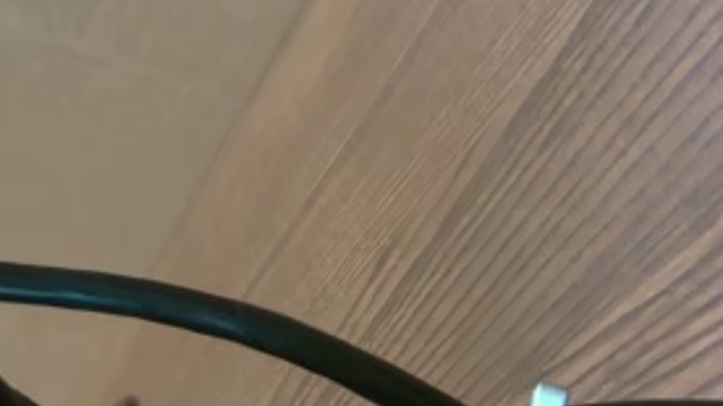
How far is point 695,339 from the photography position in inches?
11.47

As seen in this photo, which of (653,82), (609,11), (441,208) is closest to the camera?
(653,82)

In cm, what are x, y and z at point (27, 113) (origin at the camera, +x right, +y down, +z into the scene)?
(-26.7, -7.3, 65.1)

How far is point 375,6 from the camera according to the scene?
0.538 meters

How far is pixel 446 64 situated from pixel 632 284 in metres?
0.175

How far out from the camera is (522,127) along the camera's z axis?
1.279 ft

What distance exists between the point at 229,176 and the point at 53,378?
358 mm

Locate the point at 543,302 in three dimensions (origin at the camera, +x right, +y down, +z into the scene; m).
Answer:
(0.069, 0.040, 0.350)

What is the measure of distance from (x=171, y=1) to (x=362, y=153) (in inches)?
8.43

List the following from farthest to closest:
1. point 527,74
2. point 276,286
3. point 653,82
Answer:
point 276,286 > point 527,74 > point 653,82

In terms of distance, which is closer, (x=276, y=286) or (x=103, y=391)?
(x=276, y=286)

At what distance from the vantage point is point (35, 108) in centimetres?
65.1

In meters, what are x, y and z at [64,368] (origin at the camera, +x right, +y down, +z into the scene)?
(-0.315, 0.175, 0.857)

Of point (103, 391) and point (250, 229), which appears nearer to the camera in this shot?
point (250, 229)

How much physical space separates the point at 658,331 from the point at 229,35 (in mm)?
428

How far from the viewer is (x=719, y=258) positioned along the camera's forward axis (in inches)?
11.53

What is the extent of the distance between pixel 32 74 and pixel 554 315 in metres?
0.456

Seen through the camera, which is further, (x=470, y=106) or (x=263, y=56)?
(x=263, y=56)

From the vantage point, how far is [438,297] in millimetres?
406

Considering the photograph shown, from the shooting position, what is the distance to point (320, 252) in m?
0.514

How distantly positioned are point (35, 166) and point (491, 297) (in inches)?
18.03

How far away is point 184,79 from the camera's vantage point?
2.170ft

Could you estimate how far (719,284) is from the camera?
0.290 m
